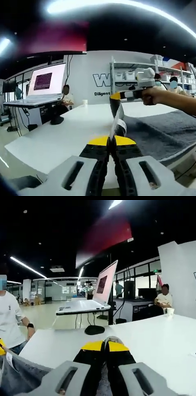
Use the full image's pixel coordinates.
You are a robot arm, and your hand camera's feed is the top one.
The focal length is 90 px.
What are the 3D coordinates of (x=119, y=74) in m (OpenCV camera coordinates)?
(0.655, -0.708, 2.504)

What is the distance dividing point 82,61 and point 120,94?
296.2 cm

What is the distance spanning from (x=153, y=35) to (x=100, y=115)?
3.06 m

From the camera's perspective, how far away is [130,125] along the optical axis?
32.1 centimetres

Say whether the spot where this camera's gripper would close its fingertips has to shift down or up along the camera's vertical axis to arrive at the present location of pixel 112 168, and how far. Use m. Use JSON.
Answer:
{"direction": "down", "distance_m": 0.077}

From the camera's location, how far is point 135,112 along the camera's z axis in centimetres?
54.8

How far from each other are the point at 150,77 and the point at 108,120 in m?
0.29

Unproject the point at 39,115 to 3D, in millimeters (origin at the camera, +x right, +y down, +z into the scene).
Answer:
(-1492, 422, 1751)

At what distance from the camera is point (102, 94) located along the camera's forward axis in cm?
300.2

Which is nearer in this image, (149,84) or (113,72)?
(149,84)

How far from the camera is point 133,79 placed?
7.645 feet

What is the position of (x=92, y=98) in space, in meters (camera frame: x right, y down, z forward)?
(-0.179, 0.035, 2.998)

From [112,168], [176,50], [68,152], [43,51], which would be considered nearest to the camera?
[112,168]

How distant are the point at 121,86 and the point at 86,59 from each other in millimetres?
1630

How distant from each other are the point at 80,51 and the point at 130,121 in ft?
1.72

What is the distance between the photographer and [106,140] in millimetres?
95

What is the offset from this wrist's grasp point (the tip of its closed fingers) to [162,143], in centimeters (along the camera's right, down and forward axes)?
(14.0, 6.6, 2.5)

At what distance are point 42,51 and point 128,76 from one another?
2.31 m

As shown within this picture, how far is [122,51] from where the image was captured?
292.3 centimetres

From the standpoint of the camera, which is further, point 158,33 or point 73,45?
point 158,33

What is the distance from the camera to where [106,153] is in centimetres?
7.1

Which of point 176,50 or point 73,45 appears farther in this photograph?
point 176,50

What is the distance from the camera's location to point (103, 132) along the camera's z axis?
0.949ft

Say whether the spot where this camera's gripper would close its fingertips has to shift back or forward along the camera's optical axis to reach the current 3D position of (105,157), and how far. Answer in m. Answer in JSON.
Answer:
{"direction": "back", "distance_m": 0.060}

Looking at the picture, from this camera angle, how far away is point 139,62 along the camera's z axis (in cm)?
287.8

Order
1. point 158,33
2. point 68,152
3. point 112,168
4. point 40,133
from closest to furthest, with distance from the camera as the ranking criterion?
point 112,168
point 68,152
point 40,133
point 158,33

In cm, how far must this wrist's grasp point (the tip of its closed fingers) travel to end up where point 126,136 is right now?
14.9
